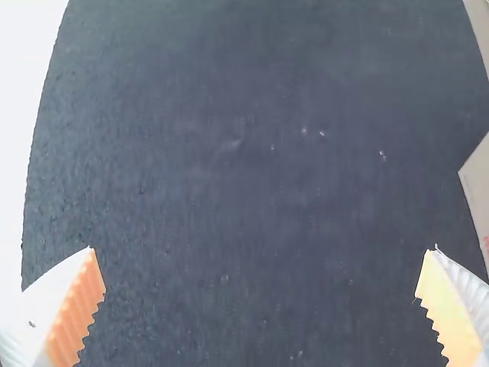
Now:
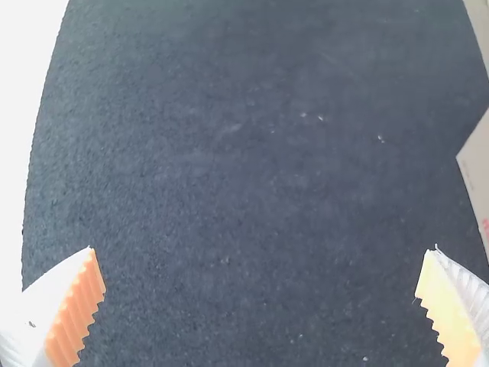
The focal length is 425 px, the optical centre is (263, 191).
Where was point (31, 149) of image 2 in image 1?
[29, 162]
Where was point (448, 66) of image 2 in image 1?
[449, 79]
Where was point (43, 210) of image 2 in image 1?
[42, 226]
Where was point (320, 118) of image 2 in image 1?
[321, 133]
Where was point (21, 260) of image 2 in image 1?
[21, 274]
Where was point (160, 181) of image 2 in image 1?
[159, 198]
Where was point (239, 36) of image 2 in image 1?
[239, 48]
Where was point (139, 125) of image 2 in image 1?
[137, 139]
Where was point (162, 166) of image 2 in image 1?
[161, 182]
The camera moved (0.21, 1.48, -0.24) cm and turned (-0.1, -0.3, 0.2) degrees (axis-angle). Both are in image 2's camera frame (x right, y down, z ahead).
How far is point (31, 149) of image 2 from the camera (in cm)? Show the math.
In image 1: (29, 162)
Lens distortion: too large to triangulate
Estimated depth ≈ 38.8 cm
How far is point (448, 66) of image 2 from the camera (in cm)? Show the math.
In image 1: (449, 79)
Lens distortion: too large to triangulate
Estimated depth ≈ 43.3 cm
